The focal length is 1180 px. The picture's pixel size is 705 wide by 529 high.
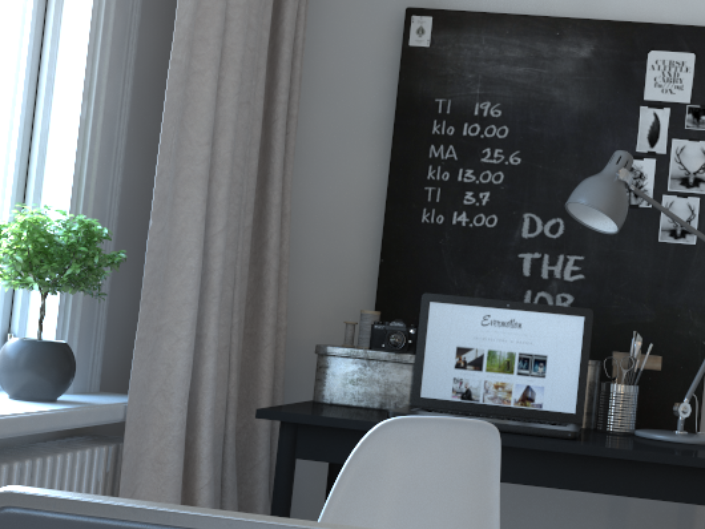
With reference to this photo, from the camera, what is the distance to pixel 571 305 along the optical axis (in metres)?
3.28

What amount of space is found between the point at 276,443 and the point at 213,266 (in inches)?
28.8

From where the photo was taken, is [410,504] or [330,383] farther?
[330,383]

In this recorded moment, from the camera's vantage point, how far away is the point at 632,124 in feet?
10.8

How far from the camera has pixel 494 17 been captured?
11.1 ft

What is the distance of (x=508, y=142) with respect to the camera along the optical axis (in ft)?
11.0

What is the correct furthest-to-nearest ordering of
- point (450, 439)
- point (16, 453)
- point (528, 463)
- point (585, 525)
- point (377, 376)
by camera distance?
point (585, 525) → point (377, 376) → point (528, 463) → point (16, 453) → point (450, 439)

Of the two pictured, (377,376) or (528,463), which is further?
(377,376)

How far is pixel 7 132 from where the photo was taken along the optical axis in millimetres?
2687

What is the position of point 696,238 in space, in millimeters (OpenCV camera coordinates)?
(958, -74, 3219)

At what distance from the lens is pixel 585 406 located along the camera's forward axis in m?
3.09

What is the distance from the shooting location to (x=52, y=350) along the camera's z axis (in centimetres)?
246

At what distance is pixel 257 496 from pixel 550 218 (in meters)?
1.11

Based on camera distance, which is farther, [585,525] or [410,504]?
[585,525]

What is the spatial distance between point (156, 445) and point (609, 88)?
1593 millimetres

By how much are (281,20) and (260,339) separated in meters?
0.87

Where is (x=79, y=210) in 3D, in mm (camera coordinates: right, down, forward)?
(-614, -121, 2752)

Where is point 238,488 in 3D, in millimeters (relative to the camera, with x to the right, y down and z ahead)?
(-302, 600, 3190)

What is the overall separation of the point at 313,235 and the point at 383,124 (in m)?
0.39

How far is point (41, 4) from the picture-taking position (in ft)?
8.97

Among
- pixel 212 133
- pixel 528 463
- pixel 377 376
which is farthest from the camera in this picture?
pixel 377 376

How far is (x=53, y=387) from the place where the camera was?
2.46m

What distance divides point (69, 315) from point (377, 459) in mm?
965
